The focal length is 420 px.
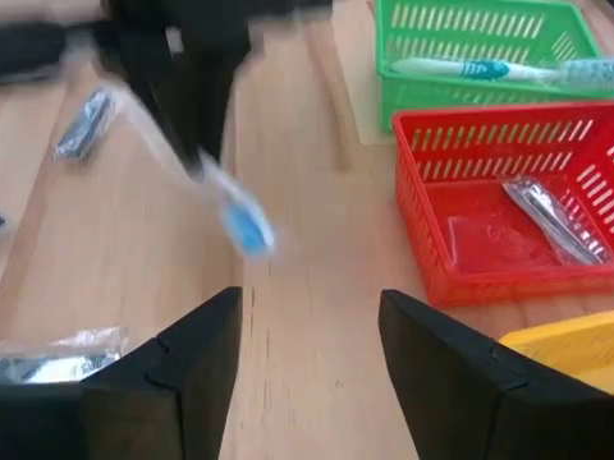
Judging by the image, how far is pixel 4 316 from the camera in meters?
0.217

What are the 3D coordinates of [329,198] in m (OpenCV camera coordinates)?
(0.014, -0.021, 0.279)

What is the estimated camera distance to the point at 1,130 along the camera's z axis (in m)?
0.295

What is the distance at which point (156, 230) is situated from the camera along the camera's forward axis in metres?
0.255

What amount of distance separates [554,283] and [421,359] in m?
0.178

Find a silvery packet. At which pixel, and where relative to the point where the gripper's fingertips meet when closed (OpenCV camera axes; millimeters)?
[551, 219], offset (150, -26, 159)

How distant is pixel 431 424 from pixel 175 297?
0.592 ft

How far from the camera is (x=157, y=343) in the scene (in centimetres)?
6.9

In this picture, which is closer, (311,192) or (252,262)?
(252,262)

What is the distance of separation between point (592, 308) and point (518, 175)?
94 millimetres

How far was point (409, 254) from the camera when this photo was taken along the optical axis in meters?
0.258

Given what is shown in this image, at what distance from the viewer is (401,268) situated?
253 mm

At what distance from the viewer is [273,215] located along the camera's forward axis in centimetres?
26.8

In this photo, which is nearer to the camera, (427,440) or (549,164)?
(427,440)

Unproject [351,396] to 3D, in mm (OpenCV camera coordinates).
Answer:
(22, 83, 208)

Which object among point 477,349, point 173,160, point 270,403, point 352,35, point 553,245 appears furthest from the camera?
point 352,35

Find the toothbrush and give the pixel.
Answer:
[237, 210]

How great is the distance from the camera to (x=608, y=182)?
0.274m

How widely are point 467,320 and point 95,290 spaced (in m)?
0.211
